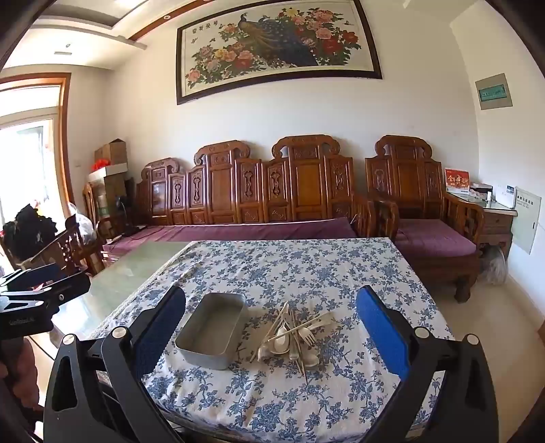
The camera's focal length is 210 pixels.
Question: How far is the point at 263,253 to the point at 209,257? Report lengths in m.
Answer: About 0.236 m.

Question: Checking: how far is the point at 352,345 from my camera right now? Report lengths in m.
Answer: About 0.390 m.

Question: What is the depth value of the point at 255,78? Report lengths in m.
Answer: About 1.404 m.

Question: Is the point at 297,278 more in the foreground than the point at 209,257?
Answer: Yes.

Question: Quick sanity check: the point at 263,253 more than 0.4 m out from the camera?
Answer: Yes.

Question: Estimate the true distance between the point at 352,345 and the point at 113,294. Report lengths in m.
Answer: About 0.828 m.

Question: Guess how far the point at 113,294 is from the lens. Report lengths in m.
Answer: About 0.619 m.

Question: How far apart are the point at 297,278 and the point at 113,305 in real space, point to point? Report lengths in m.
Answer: About 0.666 m.

